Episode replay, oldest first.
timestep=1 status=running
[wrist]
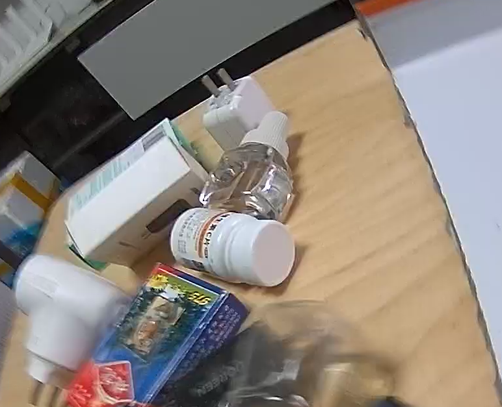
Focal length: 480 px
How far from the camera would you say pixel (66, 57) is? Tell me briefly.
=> Roughly 113.1 centimeters from the viewpoint.
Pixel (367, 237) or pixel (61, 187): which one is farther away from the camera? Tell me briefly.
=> The more distant is pixel (61, 187).
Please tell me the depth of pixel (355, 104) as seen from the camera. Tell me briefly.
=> Roughly 29.1 centimeters from the viewpoint.
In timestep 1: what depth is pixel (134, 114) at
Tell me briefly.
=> Pixel (134, 114) sits about 110.7 centimeters away.
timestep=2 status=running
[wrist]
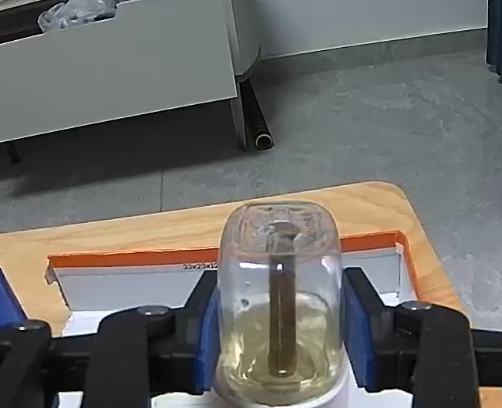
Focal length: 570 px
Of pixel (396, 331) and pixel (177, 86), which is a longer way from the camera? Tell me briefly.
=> It's pixel (177, 86).
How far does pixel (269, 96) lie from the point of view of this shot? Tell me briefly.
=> The depth is 156.3 centimeters.
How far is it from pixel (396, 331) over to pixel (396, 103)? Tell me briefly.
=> It comes to 140.3 centimeters.
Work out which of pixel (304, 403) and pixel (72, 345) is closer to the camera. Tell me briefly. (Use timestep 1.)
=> It looks like pixel (304, 403) is nearer.
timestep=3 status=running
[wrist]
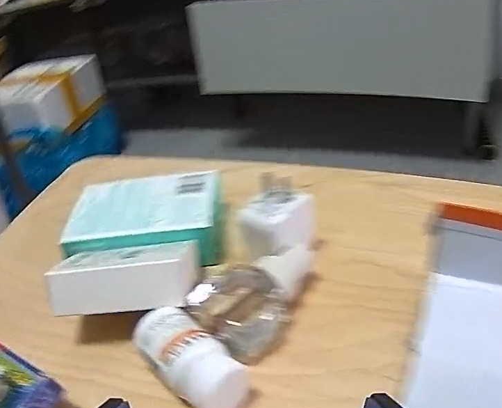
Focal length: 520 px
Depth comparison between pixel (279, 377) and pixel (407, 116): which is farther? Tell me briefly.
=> It's pixel (407, 116).
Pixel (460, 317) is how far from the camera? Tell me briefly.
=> Roughly 26.4 centimeters from the viewpoint.
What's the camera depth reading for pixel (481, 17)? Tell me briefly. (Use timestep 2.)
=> Pixel (481, 17) sits about 156.7 centimeters away.
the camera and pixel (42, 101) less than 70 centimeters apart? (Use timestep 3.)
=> no
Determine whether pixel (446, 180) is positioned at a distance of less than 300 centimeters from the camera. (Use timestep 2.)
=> yes
